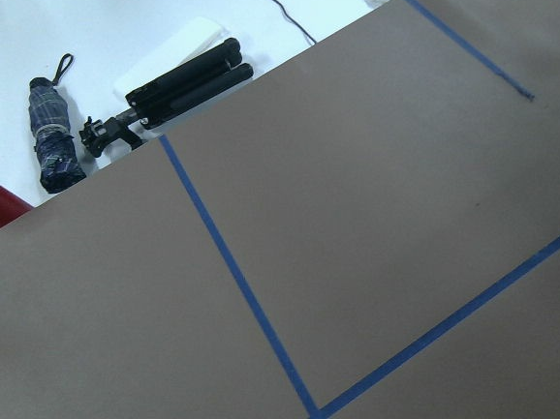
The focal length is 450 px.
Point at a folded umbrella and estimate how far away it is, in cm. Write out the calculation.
Location: (53, 143)
Endpoints: (30, 127), (70, 123)
Apparent size = sqrt((70 - 30)^2 + (127 - 123)^2) = 40 px
Actual size: about 6.3 cm
Distance = focal length * actual size / apparent size = 450 * 6.3 / 40 = 70.9 cm
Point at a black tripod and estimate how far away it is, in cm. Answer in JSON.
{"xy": [179, 90], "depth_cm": 70.3}
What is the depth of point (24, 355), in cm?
49.0
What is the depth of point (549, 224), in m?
0.473
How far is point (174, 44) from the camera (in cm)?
80.9
